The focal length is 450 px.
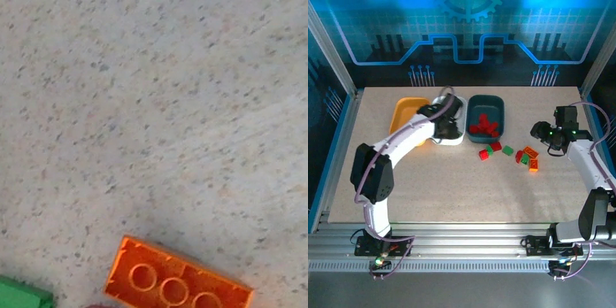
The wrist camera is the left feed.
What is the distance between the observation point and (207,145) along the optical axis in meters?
0.241

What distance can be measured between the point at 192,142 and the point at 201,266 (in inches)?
2.51

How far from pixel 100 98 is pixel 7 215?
0.090m

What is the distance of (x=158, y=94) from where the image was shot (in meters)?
0.252

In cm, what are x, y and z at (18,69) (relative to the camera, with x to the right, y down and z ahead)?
(-8.5, -5.3, 27.7)

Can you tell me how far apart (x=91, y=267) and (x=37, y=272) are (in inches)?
1.36

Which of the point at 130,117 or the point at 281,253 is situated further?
the point at 130,117

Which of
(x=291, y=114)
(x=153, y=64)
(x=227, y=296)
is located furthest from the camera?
(x=153, y=64)

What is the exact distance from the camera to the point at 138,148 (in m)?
0.250

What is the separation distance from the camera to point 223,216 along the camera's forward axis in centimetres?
23.3

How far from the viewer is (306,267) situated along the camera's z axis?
22.1cm

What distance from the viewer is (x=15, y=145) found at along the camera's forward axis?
0.269 metres

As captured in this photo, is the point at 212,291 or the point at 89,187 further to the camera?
the point at 89,187

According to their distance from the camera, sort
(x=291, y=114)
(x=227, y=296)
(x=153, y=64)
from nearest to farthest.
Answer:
(x=227, y=296) < (x=291, y=114) < (x=153, y=64)

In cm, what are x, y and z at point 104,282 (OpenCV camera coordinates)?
(-2.7, 7.0, 24.3)

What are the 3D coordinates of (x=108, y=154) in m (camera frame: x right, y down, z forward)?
(-0.026, 0.000, 0.253)

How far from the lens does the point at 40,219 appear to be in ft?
0.845

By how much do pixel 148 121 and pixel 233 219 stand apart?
69mm

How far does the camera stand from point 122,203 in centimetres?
24.7

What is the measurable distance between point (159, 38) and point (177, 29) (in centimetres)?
1.1

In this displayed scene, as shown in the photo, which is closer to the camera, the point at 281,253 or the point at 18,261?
the point at 281,253

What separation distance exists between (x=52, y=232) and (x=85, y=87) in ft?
0.287

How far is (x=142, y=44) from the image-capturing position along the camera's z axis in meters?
0.259
